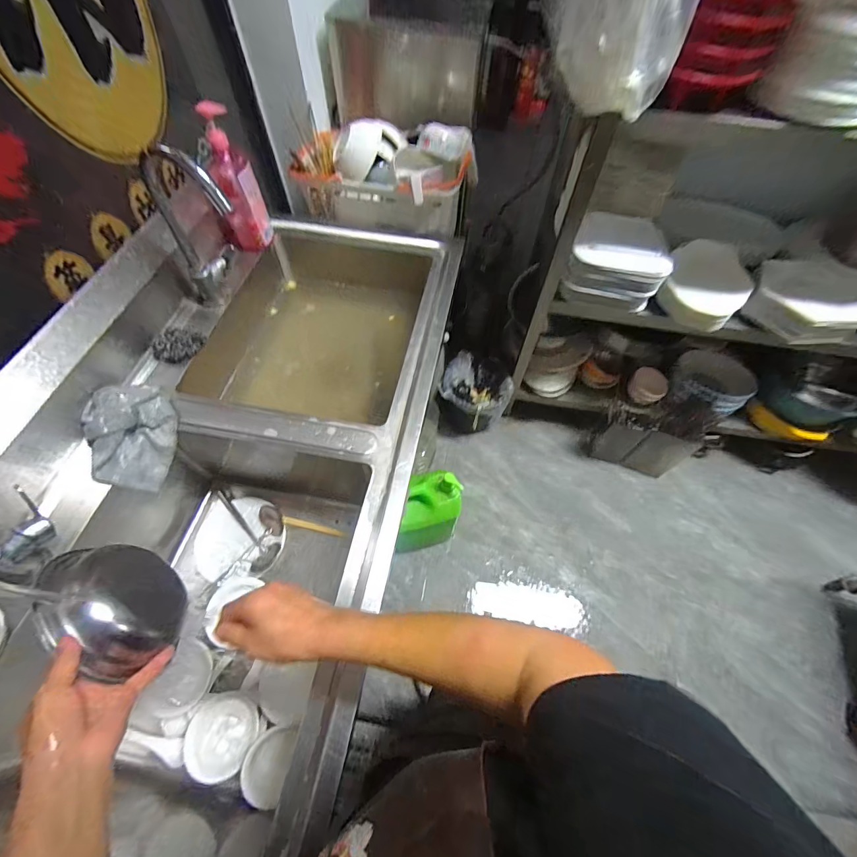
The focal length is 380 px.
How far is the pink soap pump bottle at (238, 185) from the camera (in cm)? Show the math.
Edges: (201, 100), (259, 252)
Actual span ≈ 35.3 cm
Span in the image = √((259 − 201)² + (252 − 100)²) = 163 px
Distance = focal length × actual span / span in the image = 380 × 35.3 / 163 = 82.3 cm
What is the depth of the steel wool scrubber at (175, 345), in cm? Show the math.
Edges: (150, 346), (204, 346)
Actual span ≈ 10.5 cm
Span in the image = 204 − 150 = 54 px
Distance = focal length × actual span / span in the image = 380 × 10.5 / 54 = 73.9 cm
